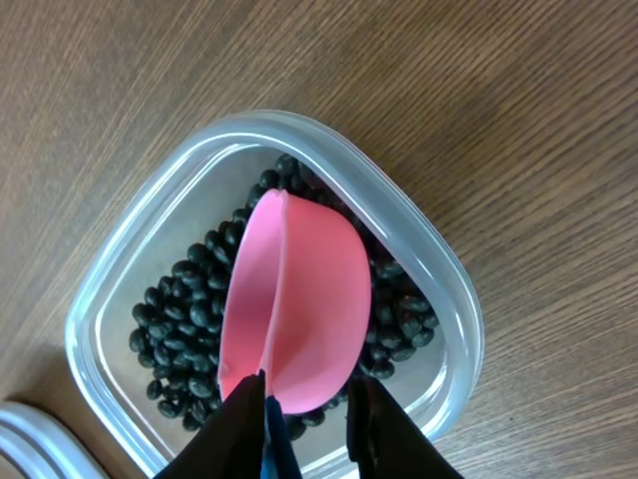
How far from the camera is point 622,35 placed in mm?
139

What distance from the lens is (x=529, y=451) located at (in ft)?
0.631

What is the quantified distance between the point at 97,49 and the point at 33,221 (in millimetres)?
128

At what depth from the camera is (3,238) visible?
0.298 meters

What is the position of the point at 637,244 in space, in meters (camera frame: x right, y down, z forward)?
(0.113, 0.002, 0.154)

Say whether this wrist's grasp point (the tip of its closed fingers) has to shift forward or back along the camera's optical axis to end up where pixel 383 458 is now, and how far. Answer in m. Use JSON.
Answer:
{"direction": "back", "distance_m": 0.030}

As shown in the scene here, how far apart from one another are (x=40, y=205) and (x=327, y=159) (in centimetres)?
24.1

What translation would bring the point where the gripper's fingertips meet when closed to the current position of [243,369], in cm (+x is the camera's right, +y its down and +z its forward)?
(-2.4, 1.0, 5.3)

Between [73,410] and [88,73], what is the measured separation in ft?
0.823

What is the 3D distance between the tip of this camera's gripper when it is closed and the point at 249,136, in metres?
0.071

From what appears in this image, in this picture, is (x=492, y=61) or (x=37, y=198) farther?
(x=37, y=198)

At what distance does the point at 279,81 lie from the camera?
18.7 centimetres

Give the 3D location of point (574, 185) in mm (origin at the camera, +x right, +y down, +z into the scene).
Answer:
(92, -19, 156)

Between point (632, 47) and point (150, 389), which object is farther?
point (150, 389)

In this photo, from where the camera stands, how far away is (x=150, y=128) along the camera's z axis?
221 millimetres

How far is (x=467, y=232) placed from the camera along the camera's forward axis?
175 millimetres

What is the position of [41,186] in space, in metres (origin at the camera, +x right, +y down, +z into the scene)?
(-0.175, -0.033, 0.267)

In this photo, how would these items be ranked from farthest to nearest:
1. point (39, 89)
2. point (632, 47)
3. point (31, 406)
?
point (31, 406)
point (39, 89)
point (632, 47)

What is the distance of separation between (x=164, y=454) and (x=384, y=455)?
15.7 centimetres

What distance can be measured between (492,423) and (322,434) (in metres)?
0.081

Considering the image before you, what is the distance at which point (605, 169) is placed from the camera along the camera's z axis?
0.151 meters

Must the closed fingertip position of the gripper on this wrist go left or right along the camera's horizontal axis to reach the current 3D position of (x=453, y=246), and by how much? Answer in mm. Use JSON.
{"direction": "right", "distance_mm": 57}

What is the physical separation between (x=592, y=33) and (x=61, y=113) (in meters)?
0.258

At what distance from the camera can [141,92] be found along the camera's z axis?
0.217 m

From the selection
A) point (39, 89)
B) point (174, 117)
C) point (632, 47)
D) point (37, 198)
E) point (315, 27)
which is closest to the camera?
point (632, 47)

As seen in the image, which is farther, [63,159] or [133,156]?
[63,159]

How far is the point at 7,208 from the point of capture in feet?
0.941
